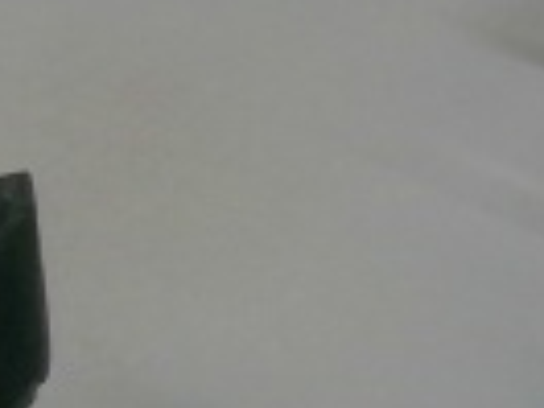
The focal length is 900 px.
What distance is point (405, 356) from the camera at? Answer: Roughly 20.4 cm from the viewpoint.
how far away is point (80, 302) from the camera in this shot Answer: Depth: 22.8 cm.
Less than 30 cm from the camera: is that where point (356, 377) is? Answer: Yes.
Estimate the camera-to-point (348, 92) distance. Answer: Roughly 28.0 cm from the viewpoint.
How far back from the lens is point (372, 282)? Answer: Its depth is about 22.2 cm.
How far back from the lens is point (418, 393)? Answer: It's 19.6 cm away.
